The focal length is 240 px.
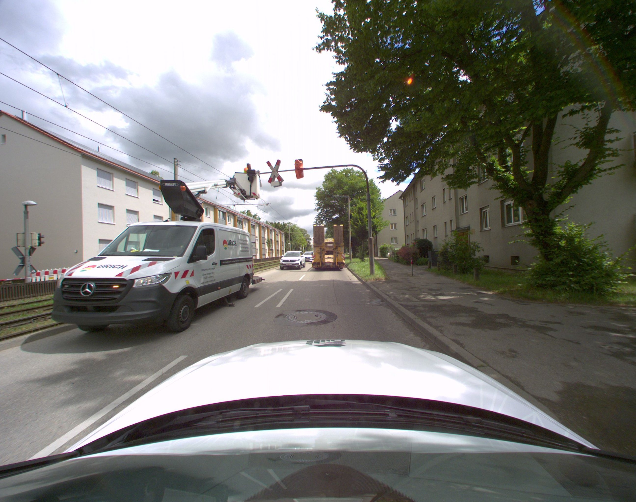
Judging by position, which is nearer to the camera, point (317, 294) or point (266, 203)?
point (317, 294)

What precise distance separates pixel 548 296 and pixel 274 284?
362 inches

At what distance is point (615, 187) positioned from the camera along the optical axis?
8012mm

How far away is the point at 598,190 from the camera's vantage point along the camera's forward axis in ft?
26.5

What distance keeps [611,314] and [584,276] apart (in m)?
1.79

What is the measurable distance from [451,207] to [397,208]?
27.2 m

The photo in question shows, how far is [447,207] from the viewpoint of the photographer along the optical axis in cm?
1819

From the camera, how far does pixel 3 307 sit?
25.6 ft

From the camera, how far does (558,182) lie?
6.41 meters

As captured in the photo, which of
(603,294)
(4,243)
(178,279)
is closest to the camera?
(178,279)

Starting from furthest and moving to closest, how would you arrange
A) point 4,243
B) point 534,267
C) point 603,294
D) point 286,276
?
point 4,243 > point 286,276 > point 534,267 > point 603,294

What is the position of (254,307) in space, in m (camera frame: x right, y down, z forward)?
(-1.84, 1.55, 6.41)

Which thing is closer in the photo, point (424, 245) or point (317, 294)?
point (317, 294)

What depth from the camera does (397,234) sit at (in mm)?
43776

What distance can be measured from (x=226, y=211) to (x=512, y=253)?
122 feet

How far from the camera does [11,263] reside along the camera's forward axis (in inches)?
659

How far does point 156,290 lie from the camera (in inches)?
161

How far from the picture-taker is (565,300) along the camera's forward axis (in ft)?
17.9

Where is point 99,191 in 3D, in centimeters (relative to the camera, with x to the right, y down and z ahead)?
(-1664, -428, 1781)

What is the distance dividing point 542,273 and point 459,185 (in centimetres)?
467

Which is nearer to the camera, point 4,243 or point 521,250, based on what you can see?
point 521,250

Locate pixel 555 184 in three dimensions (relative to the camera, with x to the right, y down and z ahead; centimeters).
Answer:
(637, -177, 651)

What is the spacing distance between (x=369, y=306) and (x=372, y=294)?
6.07ft
